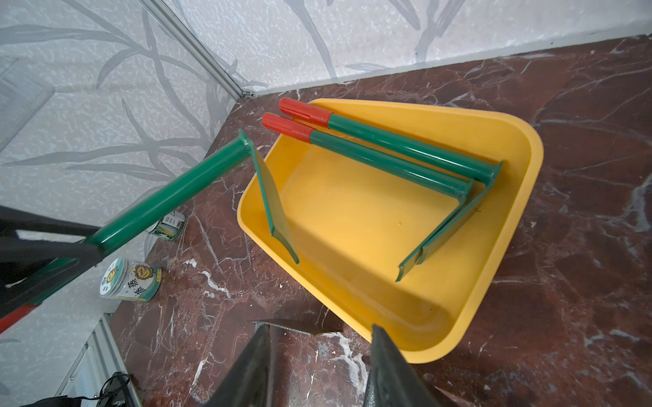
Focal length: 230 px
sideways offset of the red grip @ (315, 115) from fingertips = 8 mm to the left
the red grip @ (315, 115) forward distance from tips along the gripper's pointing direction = 328 mm
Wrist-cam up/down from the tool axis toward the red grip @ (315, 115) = up
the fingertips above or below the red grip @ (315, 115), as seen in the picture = below
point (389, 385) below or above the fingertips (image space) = below
